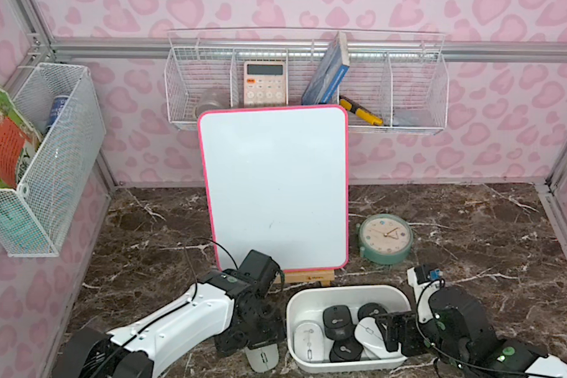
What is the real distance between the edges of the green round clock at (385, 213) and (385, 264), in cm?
12.6
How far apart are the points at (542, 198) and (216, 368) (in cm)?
91.8
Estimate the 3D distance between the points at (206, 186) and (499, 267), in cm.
67.3
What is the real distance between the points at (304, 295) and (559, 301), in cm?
55.5
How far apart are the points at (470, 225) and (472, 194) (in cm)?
11.3
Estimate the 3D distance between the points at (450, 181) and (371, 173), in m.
0.21
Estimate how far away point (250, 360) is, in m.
0.90
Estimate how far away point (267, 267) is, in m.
0.76
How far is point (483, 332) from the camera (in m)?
0.64
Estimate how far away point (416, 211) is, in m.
1.18
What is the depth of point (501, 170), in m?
1.25
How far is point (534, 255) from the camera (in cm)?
108.5
